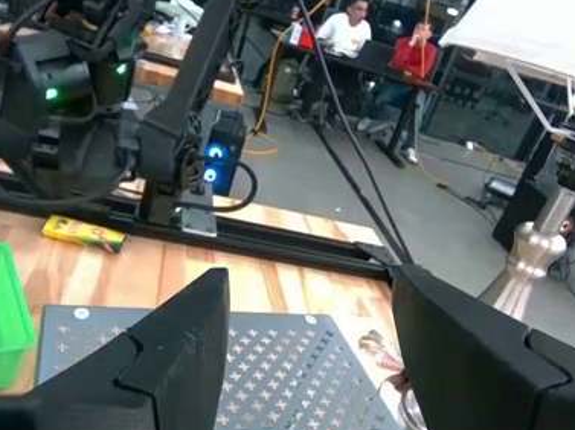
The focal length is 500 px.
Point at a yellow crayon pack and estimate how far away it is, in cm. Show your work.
Position in the image: (66, 229)
Endpoints: (45, 224), (122, 243)
Size in the image = √((122 − 45)² + (243 − 224)²) = 79 px
Physical size ≈ 9.8 cm
Depth = focal length × physical size / size in the image = 500 × 9.8 / 79 = 62.0 cm
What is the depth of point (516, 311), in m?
0.425
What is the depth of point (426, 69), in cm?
389.7
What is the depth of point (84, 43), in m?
0.432
